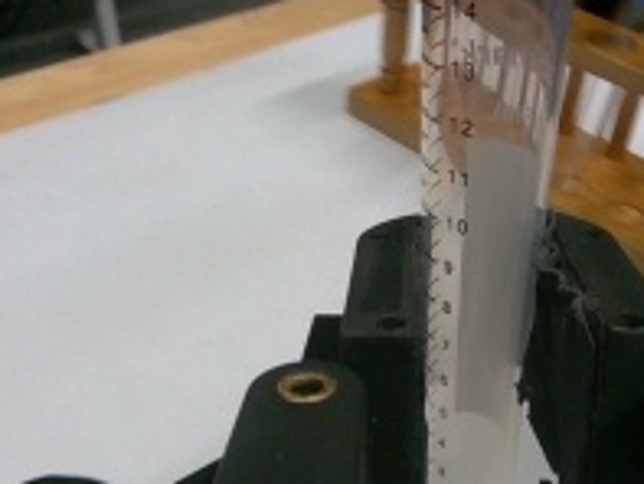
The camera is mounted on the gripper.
camera depth of the tube near (488, 253) (millimetres): 79
the spot at (331, 132) camera depth (millimetres): 379
the spot at (335, 309) distance to camera (millimetres): 276
excess range of the spot at (227, 171) relative to the spot at (227, 318) (millimetres): 77
the spot at (299, 246) observed depth (millimetres): 306
nearer to lens (the spot at (626, 345) / the spot at (86, 341)): spot at (626, 345)
